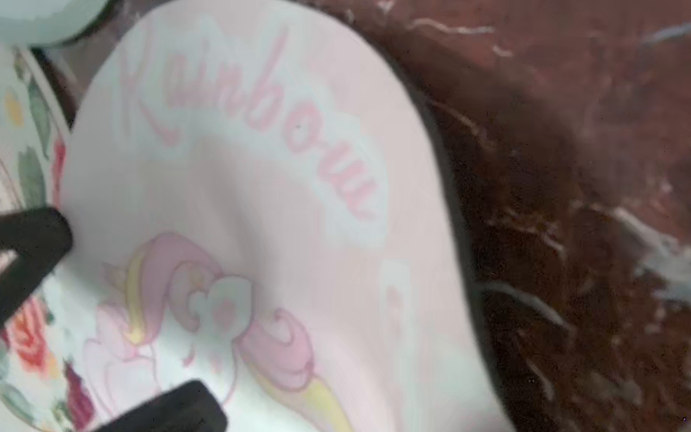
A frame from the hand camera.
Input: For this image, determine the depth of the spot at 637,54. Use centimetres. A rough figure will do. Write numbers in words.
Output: Six centimetres.
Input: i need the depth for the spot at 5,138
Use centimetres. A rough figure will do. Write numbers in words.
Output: Twenty-one centimetres.
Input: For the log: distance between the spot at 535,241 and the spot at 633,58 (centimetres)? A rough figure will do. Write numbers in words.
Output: Three centimetres.
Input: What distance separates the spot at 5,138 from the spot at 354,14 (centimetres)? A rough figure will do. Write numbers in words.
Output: Seventeen centimetres.
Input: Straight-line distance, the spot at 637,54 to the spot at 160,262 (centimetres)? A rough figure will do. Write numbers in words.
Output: Thirteen centimetres.
